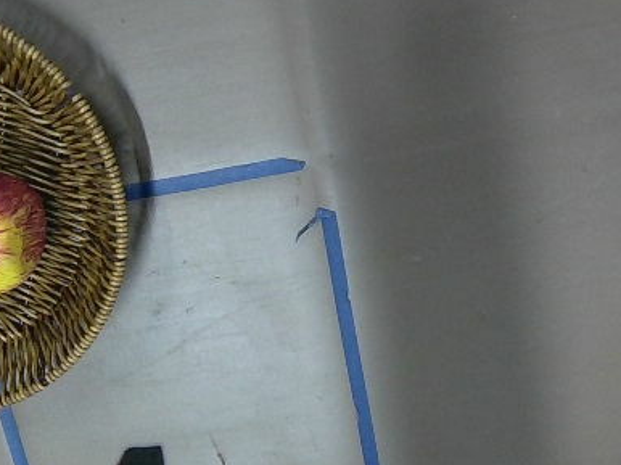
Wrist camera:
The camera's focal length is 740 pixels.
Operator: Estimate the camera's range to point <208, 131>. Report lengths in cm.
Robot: Somewhere near 44.9 cm.
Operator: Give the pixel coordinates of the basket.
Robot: <103, 240>
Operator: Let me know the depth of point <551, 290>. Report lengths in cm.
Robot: 47.2 cm.
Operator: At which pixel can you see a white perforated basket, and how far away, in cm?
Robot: This photo doesn't show any white perforated basket.
